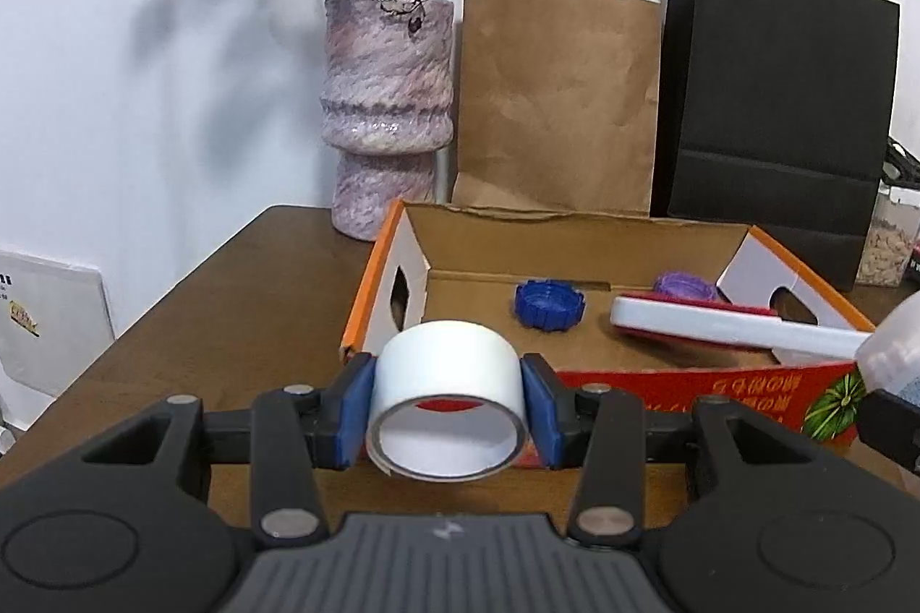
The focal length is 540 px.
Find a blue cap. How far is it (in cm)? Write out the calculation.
Position in the image: (543, 303)
Edges: (513, 305), (584, 305)
Span in pixels = 584 - 513 = 71 px
Physical span ≈ 5.4 cm
Distance = focal length × physical span / span in pixels = 540 × 5.4 / 71 = 41.1 cm
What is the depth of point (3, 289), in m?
0.790
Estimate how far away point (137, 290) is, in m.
0.750
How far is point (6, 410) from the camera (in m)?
0.946
